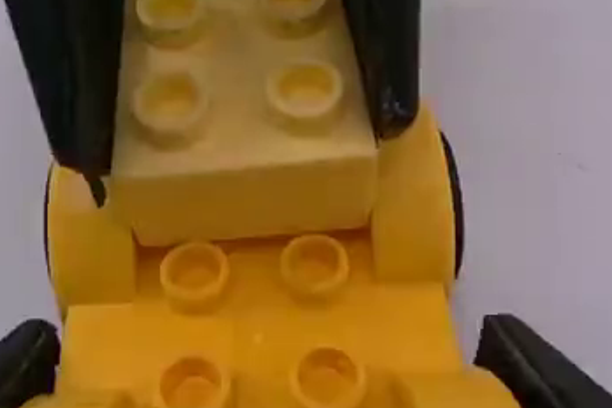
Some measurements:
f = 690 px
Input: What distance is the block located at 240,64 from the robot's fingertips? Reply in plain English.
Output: From the fingertips, the distance to the block located at 240,64 comes to 4.1 cm.
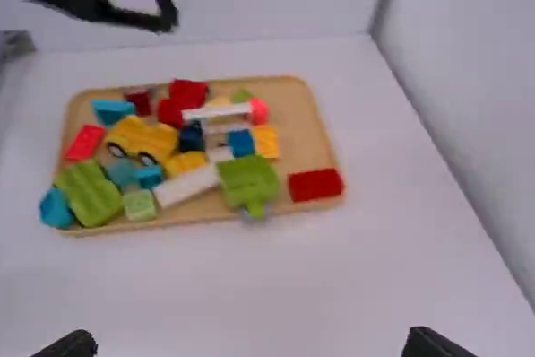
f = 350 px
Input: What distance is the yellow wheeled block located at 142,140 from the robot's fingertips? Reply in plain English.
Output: From the fingertips, the distance to the yellow wheeled block located at 142,140 comes to 43.9 cm.
